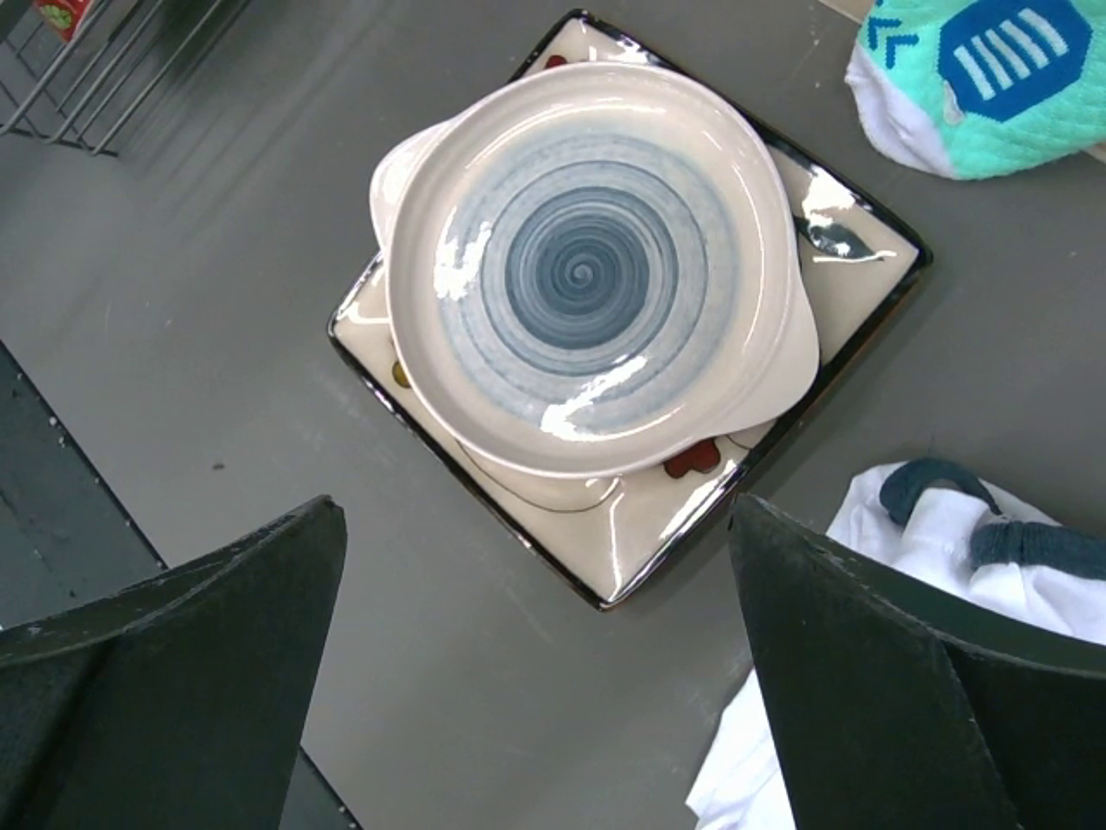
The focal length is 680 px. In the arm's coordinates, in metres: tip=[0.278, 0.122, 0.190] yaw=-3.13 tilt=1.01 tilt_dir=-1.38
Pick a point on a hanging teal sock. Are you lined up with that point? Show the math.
Hanging teal sock: at (968, 78)
Spot straight below the gripper: (639, 506)
Offset right in the picture ≈ 0.133 m
Offset up in the picture ≈ 0.163 m
Picture right, in the arm's axes = (cos(yaw), sin(yaw)) = (cos(-3.13), sin(-3.13)) = (-1.000, -0.012)
Picture up, in the arm's axes = (-sin(yaw), cos(yaw)) = (0.012, -1.000)
Move = offset right × picture right + offset up × picture up = 0.133 × (-1.000, -0.012) + 0.163 × (0.012, -1.000) = (-0.131, -0.165) m
Goal = tip + move = (0.278, 0.122) + (-0.131, -0.165) = (0.147, -0.043) m
Length of the move = √((-0.131)² + (-0.165)²) = 0.211 m
Lined up (within 0.02 m)? 0.211 ≥ 0.02, so no
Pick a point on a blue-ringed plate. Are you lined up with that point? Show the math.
Blue-ringed plate: at (597, 268)
Spot straight below the gripper: (639, 506)
Offset right in the picture ≈ -0.017 m
Offset up in the picture ≈ 0.108 m
Picture right, in the arm's axes = (cos(yaw), sin(yaw)) = (cos(-3.13), sin(-3.13)) = (-1.000, -0.012)
Picture up, in the arm's axes = (-sin(yaw), cos(yaw)) = (0.012, -1.000)
Move = offset right × picture right + offset up × picture up = -0.017 × (-1.000, -0.012) + 0.108 × (0.012, -1.000) = (0.018, -0.108) m
Goal = tip + move = (0.278, 0.122) + (0.018, -0.108) = (0.296, 0.014) m
Length of the move = √(0.018² + (-0.108)²) = 0.109 m
Lined up (within 0.02 m)? 0.109 ≥ 0.02, so no
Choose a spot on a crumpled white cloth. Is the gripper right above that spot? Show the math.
Crumpled white cloth: at (939, 540)
Spot straight below the gripper: (639, 506)
Offset right in the picture ≈ 0.112 m
Offset up in the picture ≈ -0.011 m
Picture right, in the arm's axes = (cos(yaw), sin(yaw)) = (cos(-3.13), sin(-3.13)) = (-1.000, -0.012)
Picture up, in the arm's axes = (-sin(yaw), cos(yaw)) = (0.012, -1.000)
Move = offset right × picture right + offset up × picture up = 0.112 × (-1.000, -0.012) + (-0.011) × (0.012, -1.000) = (-0.112, 0.010) m
Goal = tip + move = (0.278, 0.122) + (-0.112, 0.010) = (0.166, 0.132) m
Length of the move = √((-0.112)² + 0.010²) = 0.112 m
Lined up (within 0.02 m)? 0.112 ≥ 0.02, so no
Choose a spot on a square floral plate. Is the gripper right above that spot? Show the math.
Square floral plate: at (830, 236)
Spot straight below the gripper: (639, 506)
Offset right in the picture ≈ 0.084 m
Offset up in the picture ≈ 0.115 m
Picture right, in the arm's axes = (cos(yaw), sin(yaw)) = (cos(-3.13), sin(-3.13)) = (-1.000, -0.012)
Picture up, in the arm's axes = (-sin(yaw), cos(yaw)) = (0.012, -1.000)
Move = offset right × picture right + offset up × picture up = 0.084 × (-1.000, -0.012) + 0.115 × (0.012, -1.000) = (-0.083, -0.116) m
Goal = tip + move = (0.278, 0.122) + (-0.083, -0.116) = (0.195, 0.006) m
Length of the move = √((-0.083)² + (-0.116)²) = 0.143 m
Lined up (within 0.02 m)? 0.143 ≥ 0.02, so no
